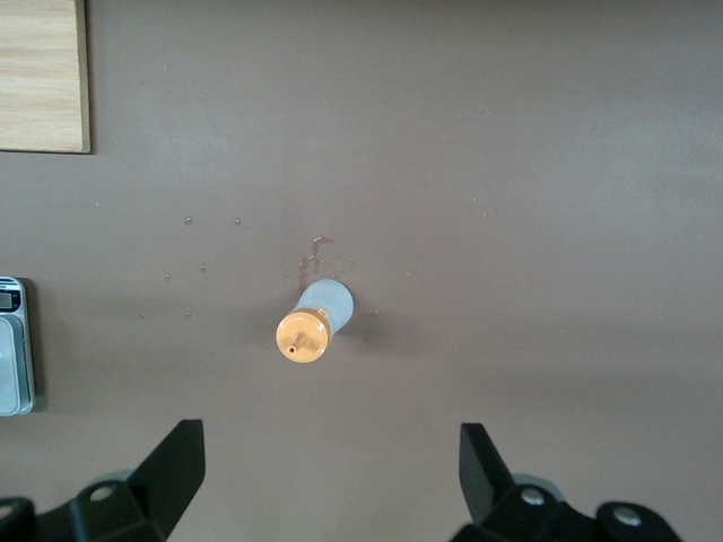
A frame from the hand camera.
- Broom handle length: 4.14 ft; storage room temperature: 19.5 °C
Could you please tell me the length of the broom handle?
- The broom handle is 4.14 ft long.
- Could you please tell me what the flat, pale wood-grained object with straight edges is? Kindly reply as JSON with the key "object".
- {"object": "wooden board"}
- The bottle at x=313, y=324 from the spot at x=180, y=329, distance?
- Approximately 280 mm.
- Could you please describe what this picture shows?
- A grey surface is seen from above, with a small pale blue bottle with an orange-yellow top standing near some spilled liquid, a pale device at the left edge, a piece of light wood in the top left corner, and black gripper fingers at the bottom.
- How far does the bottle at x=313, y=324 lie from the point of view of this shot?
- Somewhere near 435 mm.
